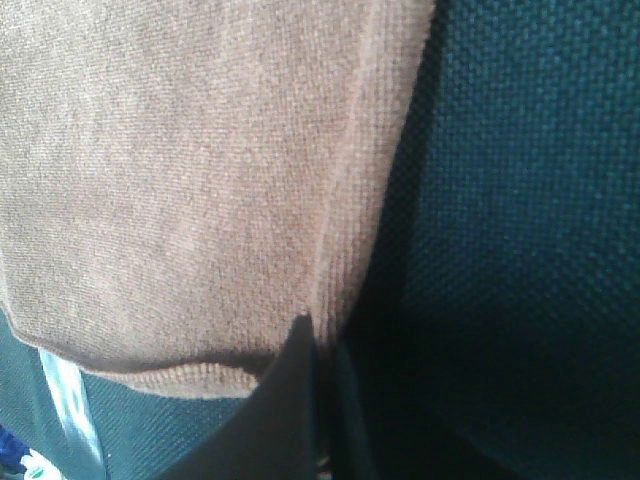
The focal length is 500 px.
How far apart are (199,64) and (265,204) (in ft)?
0.138

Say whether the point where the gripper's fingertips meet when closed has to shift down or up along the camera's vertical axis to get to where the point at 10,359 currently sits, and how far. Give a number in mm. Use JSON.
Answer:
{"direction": "down", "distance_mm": 38}

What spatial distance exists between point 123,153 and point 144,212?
0.020 meters

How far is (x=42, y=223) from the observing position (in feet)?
0.646

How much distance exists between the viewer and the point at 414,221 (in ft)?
0.334

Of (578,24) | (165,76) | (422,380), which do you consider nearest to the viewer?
(578,24)

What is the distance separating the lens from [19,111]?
19.3 cm

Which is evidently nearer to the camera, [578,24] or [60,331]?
[578,24]

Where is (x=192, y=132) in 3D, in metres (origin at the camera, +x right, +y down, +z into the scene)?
(-0.035, -0.025, 0.139)

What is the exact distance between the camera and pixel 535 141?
0.086 m

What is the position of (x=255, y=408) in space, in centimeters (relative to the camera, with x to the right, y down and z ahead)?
(-1.0, 2.9, 7.8)

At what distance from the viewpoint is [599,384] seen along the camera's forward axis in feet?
0.286

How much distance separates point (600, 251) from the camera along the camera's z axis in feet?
0.273

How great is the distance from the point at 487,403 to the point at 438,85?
0.063 meters

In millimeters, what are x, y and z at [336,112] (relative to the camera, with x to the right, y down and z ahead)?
(4, -24, 109)

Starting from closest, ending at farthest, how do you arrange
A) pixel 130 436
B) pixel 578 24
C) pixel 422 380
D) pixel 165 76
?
1. pixel 578 24
2. pixel 422 380
3. pixel 165 76
4. pixel 130 436

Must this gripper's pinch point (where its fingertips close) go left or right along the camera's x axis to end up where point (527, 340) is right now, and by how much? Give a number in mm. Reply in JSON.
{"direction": "right", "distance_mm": 38}

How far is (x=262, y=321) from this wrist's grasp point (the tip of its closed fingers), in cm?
2.1

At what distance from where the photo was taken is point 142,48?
145 mm

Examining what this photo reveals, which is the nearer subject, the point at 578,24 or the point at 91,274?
the point at 578,24

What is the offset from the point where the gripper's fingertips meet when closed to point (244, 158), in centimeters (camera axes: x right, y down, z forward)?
(-1.9, -4.8, 0.7)

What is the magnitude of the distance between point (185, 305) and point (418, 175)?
8.6 cm

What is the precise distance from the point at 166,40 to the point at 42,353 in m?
0.163

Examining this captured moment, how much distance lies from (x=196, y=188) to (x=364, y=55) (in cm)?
6.5

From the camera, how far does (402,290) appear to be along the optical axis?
0.106 metres

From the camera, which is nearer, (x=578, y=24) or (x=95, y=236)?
(x=578, y=24)

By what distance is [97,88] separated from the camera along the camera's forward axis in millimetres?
164
